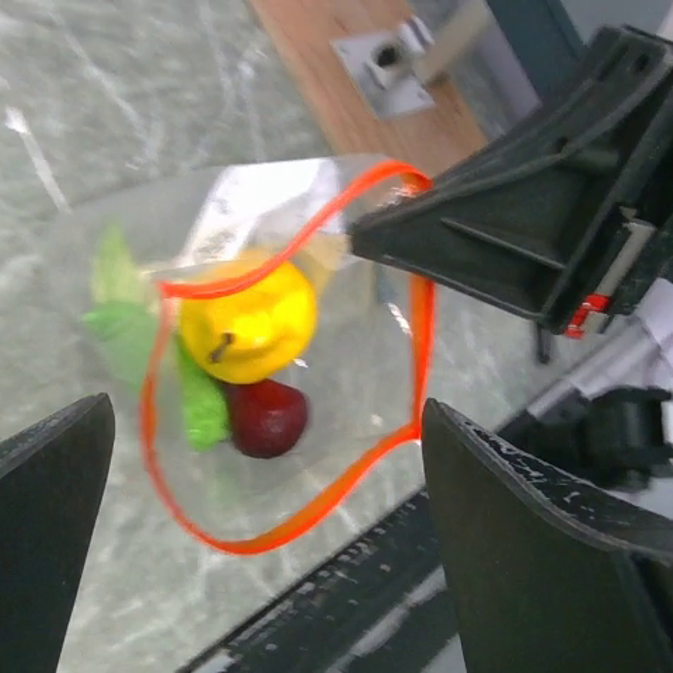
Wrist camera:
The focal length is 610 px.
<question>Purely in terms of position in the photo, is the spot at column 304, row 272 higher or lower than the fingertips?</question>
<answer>higher</answer>
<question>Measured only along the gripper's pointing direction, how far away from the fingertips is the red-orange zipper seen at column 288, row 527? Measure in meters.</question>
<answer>0.104</answer>
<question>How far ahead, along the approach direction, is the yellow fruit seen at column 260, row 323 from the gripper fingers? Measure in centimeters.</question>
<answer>10.8</answer>
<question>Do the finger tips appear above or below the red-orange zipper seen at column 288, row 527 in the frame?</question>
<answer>above</answer>
